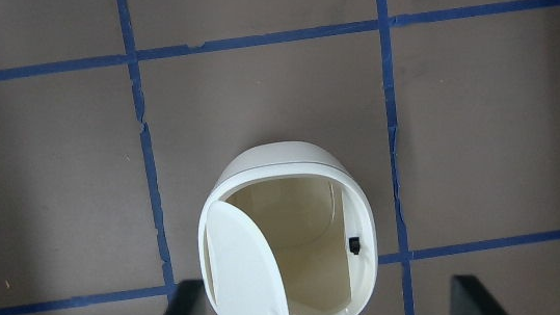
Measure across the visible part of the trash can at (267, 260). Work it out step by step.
True span ≈ 14.6 cm
Edges: (212, 306), (358, 185)
Apparent span = √((358 − 212)² + (306 − 185)²) = 190 px
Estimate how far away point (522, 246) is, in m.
0.50
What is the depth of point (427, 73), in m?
0.47
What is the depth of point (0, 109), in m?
0.46
